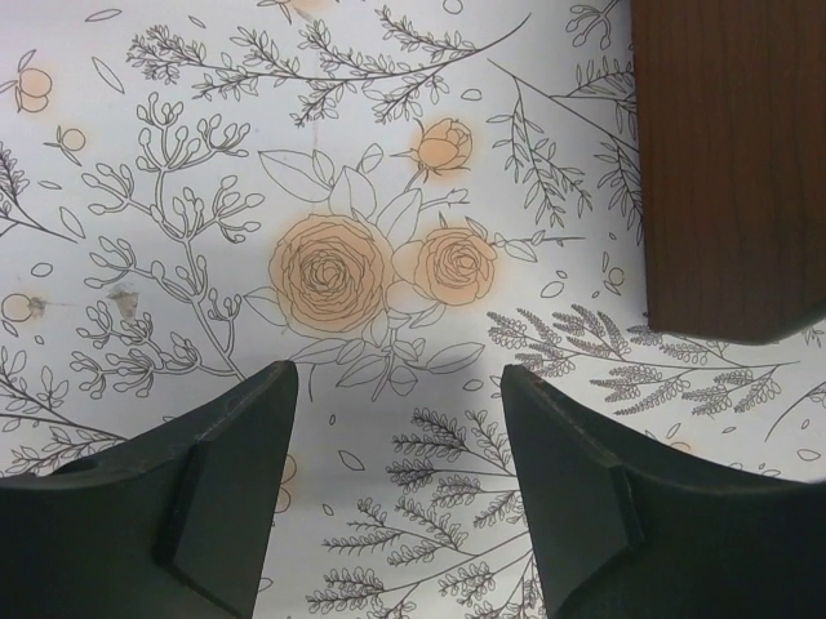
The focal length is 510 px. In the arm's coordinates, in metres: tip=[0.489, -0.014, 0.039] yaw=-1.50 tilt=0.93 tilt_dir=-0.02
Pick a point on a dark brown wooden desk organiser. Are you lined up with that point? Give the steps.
Dark brown wooden desk organiser: at (729, 70)
Where the gripper would land if lowered straight down: (392, 371)
Error right in the image: about 0.082 m
Error up in the image: about 0.080 m
Image right, in the arm's axes = (cos(yaw), sin(yaw)) = (cos(-1.50), sin(-1.50)) = (0.071, -0.997)
Image up, in the arm's axes = (-sin(yaw), cos(yaw)) = (0.997, 0.071)
Move = error right * image right + error up * image up = 0.082 * (0.071, -0.997) + 0.080 * (0.997, 0.071) = (0.086, -0.076) m
Target = tip + move = (0.489, -0.014) + (0.086, -0.076) = (0.575, -0.090) m
Distance to move = sqrt(0.086^2 + (-0.076)^2) = 0.115 m
Lined up (within 0.02 m)? 0.115 >= 0.02, so no
